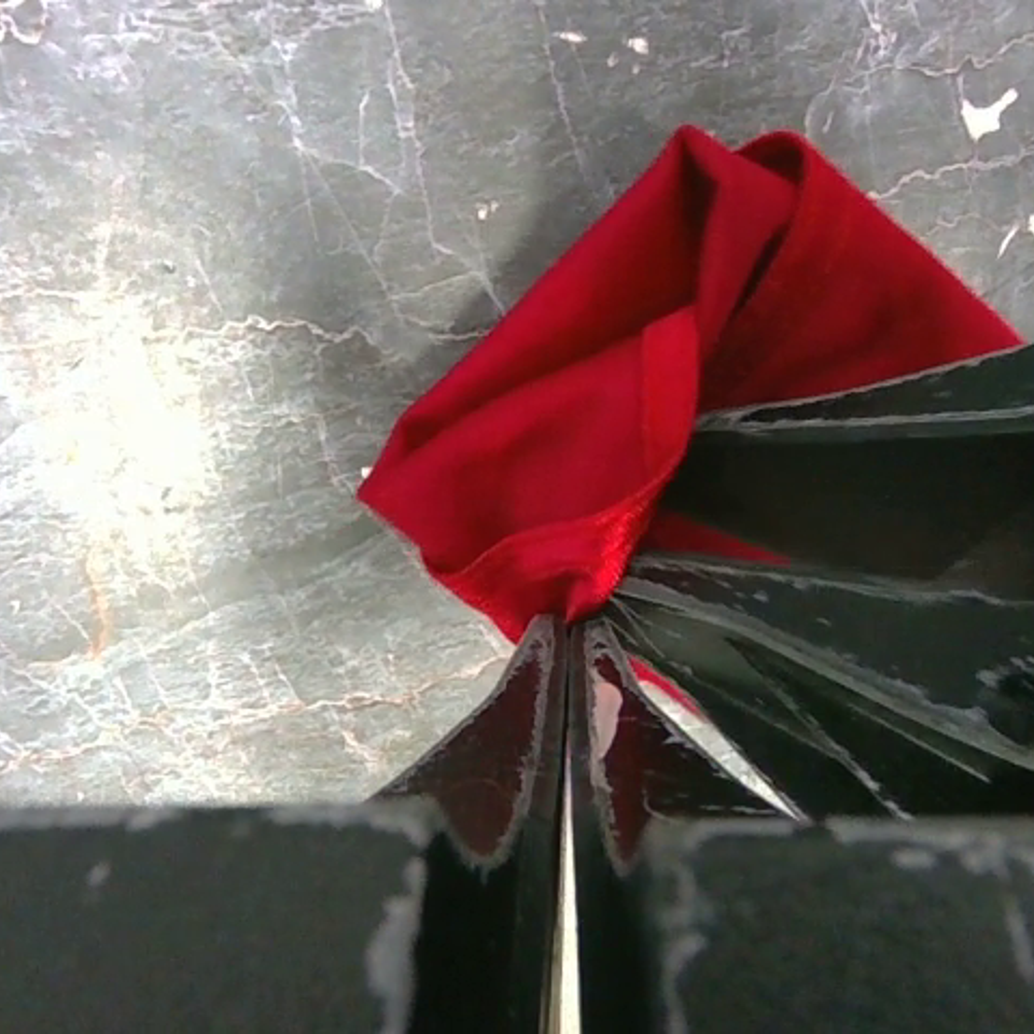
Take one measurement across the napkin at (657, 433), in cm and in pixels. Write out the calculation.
Real span ≈ 9.0 cm
Opposite edges: (483, 614), (877, 207)
Span in pixels = √((877 - 483)² + (614 - 207)²) = 566 px
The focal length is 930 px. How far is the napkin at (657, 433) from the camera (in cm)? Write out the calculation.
Distance = focal length · real span / span in pixels = 930 · 9.0 / 566 = 14.8 cm
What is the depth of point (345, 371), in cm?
15.1
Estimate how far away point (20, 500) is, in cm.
14.6
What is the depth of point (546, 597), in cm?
14.2
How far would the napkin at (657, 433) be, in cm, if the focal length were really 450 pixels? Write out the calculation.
Distance = focal length · real span / span in pixels = 450 · 9.0 / 566 = 7.2 cm
